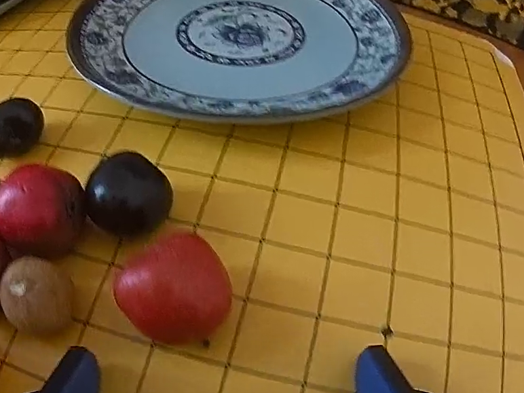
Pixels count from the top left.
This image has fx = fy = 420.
<question>To pick up the red pear, how wide is it across (cm)? Tell me briefly.</question>
<answer>I'd put it at 2.9 centimetres.</answer>
<question>what is distance of the red pear to the camera
In cm, please. Tell me briefly.</question>
<answer>Estimated at 10.5 centimetres.</answer>
